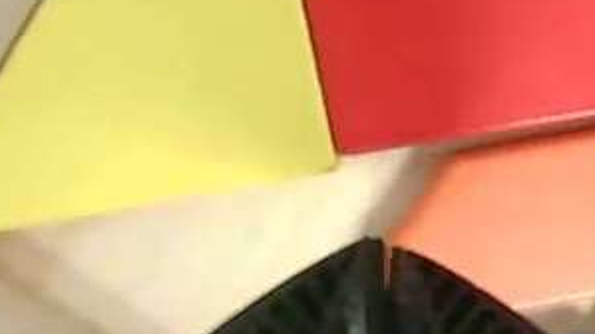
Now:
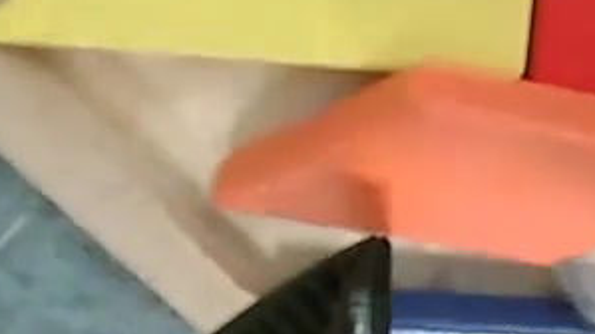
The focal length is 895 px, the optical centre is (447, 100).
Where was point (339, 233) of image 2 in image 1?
out of view
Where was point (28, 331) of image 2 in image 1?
out of view
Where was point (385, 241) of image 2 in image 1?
on the gripper
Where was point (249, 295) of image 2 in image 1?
out of view
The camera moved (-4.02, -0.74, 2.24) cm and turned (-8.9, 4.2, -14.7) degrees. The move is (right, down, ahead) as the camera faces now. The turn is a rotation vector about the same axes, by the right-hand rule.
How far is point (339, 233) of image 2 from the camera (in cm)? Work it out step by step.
In image 1: out of view, so can't triangulate
Depth by eye ≈ 13.1 cm
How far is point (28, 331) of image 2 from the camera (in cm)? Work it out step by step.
In image 1: out of view, so can't triangulate
Depth by eye ≈ 13.8 cm
